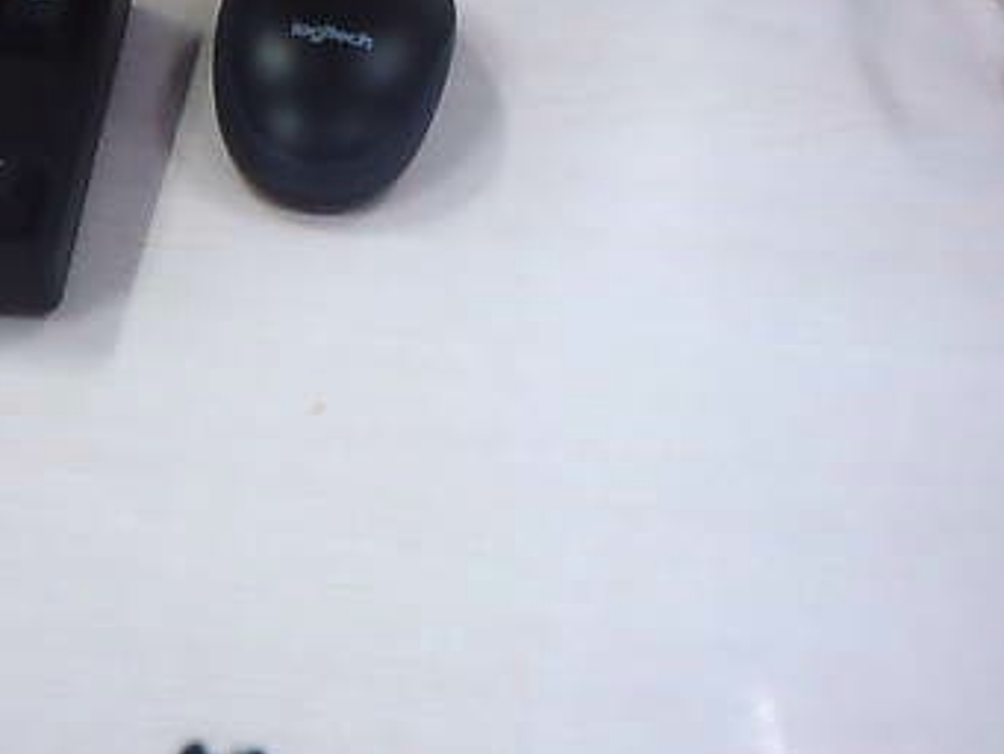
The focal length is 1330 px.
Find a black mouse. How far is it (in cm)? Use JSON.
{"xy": [331, 36], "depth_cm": 32.5}
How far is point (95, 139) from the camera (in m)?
0.317
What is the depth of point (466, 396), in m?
0.284
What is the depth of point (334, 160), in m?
0.312
